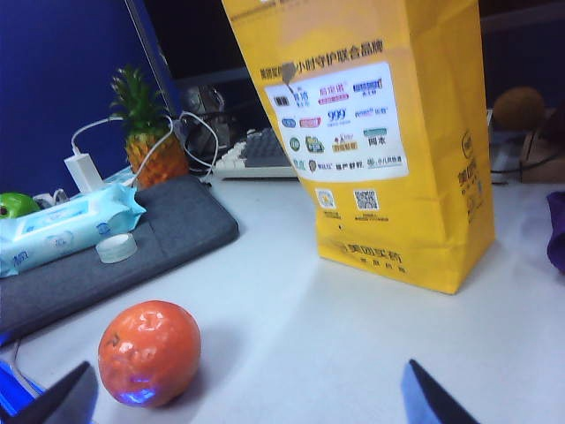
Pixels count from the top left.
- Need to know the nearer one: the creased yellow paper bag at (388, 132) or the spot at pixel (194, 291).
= creased yellow paper bag at (388, 132)
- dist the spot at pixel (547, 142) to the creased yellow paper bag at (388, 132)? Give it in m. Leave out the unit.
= 0.299
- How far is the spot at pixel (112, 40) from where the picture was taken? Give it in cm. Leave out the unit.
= 84.2
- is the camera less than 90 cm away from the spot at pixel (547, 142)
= Yes
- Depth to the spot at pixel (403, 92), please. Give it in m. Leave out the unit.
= 0.273
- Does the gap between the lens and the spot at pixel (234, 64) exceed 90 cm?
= No
